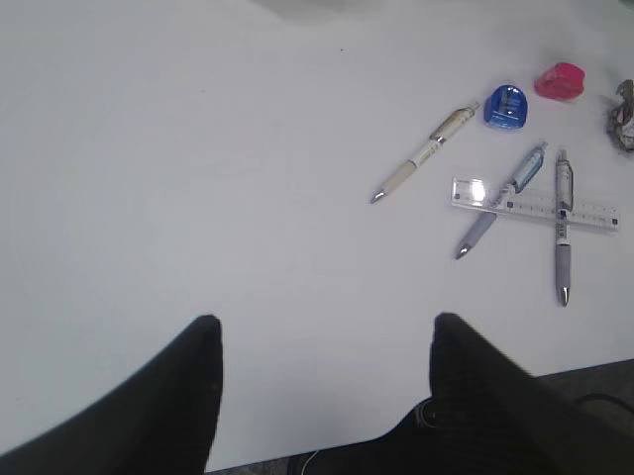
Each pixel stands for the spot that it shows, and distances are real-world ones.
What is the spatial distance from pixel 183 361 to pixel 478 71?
475 mm

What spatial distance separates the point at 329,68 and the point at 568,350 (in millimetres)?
339

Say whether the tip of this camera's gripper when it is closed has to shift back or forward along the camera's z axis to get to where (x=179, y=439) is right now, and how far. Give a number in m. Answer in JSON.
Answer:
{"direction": "back", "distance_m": 0.032}

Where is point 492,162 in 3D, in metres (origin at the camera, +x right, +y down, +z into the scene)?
(0.168, -0.057, 0.469)

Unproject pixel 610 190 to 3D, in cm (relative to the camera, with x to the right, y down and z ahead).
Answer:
(28.1, -3.0, 47.3)

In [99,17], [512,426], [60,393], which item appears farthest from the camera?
[99,17]

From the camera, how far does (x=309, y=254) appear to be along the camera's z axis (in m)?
0.431

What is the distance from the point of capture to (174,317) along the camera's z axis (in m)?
0.408

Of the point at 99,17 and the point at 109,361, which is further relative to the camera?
the point at 99,17

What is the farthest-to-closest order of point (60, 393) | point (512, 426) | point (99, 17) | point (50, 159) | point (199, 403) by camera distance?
point (99, 17) → point (50, 159) → point (60, 393) → point (199, 403) → point (512, 426)

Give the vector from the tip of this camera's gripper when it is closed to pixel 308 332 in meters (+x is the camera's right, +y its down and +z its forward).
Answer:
(-0.010, 0.063, 0.294)

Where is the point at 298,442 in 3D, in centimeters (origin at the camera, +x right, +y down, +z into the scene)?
(-1.5, 17.7, 39.4)

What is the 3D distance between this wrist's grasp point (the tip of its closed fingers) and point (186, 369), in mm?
39

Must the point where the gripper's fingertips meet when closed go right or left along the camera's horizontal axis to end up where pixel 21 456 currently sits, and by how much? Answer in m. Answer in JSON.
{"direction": "left", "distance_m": 0.042}

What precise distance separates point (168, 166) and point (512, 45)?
364 millimetres

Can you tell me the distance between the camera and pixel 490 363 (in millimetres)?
92

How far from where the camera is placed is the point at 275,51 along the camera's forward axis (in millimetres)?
477

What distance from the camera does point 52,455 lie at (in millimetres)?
65

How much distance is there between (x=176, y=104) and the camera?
0.454 m

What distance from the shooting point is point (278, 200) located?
44.0 cm

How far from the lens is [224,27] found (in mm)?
479

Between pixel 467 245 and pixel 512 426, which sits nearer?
pixel 512 426

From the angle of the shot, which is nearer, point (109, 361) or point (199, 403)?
point (199, 403)

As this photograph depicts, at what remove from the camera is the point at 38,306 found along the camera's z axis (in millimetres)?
401

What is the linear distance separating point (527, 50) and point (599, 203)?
0.558 ft

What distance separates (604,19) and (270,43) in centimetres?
35.5

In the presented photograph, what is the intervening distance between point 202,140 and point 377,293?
211mm
